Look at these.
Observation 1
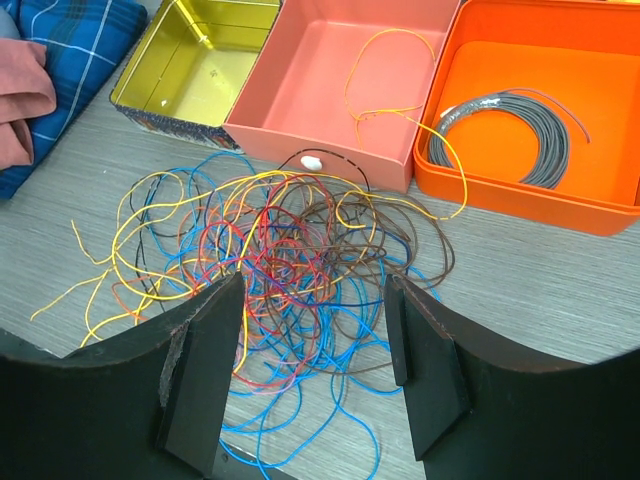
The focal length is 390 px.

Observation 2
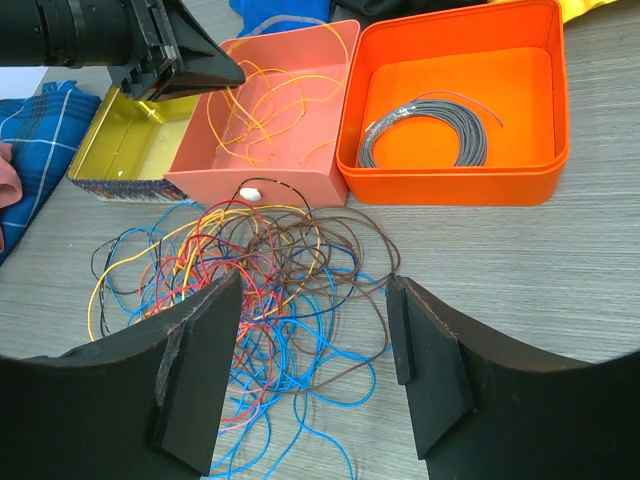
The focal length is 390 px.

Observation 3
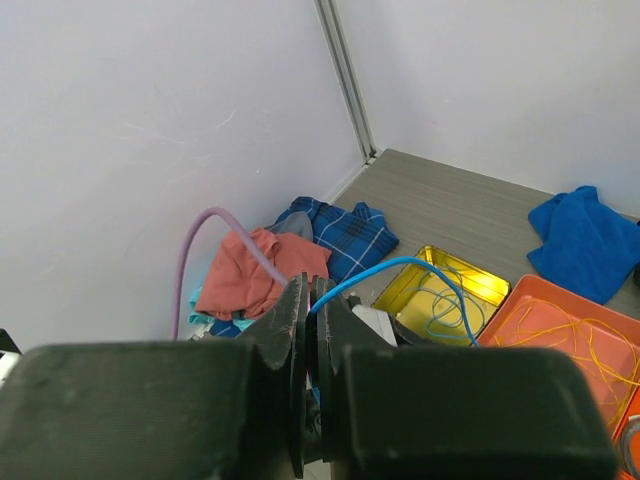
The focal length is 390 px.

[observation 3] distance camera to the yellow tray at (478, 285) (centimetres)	67.1
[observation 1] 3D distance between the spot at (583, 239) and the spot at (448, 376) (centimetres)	31.6
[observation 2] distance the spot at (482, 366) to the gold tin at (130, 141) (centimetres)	58.6
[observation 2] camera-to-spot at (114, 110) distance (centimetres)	53.4
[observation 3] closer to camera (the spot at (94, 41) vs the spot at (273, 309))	spot at (273, 309)
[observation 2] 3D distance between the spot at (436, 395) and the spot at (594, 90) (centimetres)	38.6
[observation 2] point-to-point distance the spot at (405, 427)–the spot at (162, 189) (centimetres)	34.4
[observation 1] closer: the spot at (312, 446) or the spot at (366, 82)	spot at (312, 446)
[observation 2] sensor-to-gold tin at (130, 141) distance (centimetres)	54.7
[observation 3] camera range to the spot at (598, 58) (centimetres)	54.3
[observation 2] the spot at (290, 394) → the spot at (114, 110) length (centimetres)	45.0
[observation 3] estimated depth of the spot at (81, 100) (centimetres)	57.9
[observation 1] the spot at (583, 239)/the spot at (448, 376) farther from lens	spot at (583, 239)
